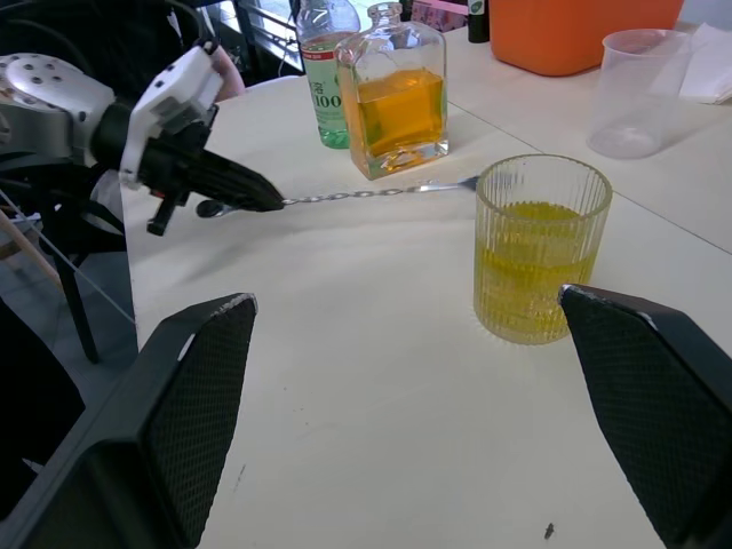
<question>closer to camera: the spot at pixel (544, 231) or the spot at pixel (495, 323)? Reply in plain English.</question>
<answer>The spot at pixel (544, 231) is nearer the lens.</answer>
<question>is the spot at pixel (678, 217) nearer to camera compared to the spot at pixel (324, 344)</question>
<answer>No.</answer>
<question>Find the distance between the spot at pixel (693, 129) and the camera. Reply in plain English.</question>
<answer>0.442 metres.</answer>
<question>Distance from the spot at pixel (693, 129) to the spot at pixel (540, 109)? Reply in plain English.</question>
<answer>Just about 0.154 metres.</answer>
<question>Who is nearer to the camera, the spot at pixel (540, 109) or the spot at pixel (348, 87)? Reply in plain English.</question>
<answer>Closer: the spot at pixel (348, 87)</answer>
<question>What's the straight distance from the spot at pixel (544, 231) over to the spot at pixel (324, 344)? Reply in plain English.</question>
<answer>0.156 metres or so.</answer>
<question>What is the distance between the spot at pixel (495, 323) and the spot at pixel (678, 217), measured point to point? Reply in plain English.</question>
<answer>roughly 0.190 metres</answer>
